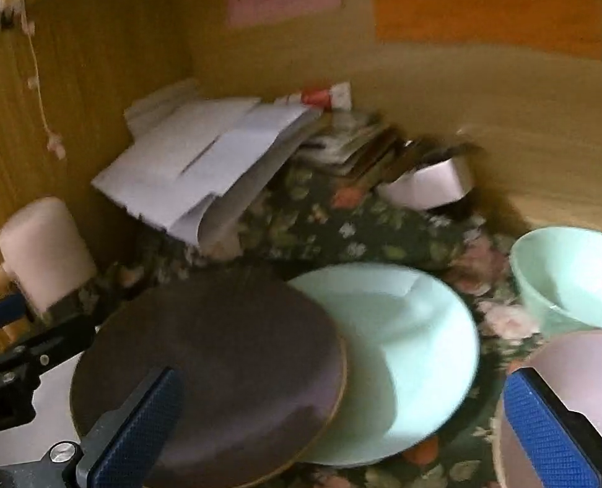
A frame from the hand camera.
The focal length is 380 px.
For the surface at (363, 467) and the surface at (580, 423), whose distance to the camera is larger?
surface at (363, 467)

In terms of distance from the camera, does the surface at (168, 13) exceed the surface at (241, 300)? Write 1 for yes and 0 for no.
1

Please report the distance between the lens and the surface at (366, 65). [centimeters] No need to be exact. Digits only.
34

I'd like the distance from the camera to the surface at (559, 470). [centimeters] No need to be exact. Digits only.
6

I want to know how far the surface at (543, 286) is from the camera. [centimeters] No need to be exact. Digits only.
28

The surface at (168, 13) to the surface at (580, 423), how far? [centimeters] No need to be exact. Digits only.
54

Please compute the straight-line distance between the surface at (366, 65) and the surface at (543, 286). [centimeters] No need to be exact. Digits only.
27

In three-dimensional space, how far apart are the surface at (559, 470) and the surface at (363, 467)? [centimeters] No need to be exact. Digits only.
16

